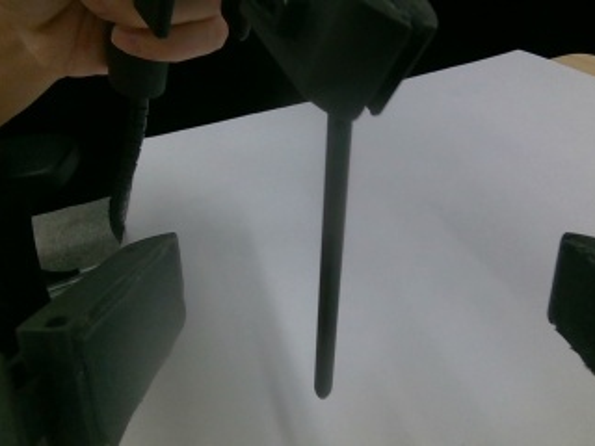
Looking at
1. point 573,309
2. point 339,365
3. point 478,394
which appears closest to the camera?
point 573,309

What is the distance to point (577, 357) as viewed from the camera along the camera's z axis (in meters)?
0.189

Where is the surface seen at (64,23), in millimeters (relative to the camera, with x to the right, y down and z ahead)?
(-98, -85, 177)

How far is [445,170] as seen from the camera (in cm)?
33.2

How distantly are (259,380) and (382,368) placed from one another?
66 millimetres

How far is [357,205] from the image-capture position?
318mm

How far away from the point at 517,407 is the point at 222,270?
0.646 feet

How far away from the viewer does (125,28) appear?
0.163m

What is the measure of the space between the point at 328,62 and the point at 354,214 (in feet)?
0.766

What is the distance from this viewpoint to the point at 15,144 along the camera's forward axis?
358mm

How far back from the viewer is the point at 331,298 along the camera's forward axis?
0.380 feet

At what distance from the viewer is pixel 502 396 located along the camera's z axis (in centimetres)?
18.3

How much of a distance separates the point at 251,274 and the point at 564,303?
21.8 centimetres

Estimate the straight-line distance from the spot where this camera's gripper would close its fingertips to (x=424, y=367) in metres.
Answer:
0.123

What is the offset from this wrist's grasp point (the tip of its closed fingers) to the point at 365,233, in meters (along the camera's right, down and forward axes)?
(0.032, -0.001, 0.179)

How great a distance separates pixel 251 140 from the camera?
434mm

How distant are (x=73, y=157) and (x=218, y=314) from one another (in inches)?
8.15

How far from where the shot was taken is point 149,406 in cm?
21.8

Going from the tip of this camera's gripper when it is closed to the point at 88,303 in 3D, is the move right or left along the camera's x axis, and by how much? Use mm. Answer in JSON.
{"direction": "left", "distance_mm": 50}

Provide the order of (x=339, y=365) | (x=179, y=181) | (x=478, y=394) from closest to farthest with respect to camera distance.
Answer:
1. (x=478, y=394)
2. (x=339, y=365)
3. (x=179, y=181)

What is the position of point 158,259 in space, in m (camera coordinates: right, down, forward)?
(-0.027, 0.007, 0.080)

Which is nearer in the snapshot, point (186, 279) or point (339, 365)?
point (339, 365)

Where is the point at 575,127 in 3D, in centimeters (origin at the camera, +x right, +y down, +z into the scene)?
(25.3, -8.8, 34.6)

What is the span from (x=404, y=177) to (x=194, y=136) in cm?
24.9

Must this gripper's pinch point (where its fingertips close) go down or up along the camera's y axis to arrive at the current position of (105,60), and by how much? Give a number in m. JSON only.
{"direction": "up", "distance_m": 0.083}

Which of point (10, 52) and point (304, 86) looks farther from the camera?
point (10, 52)

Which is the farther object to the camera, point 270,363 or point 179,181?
point 179,181
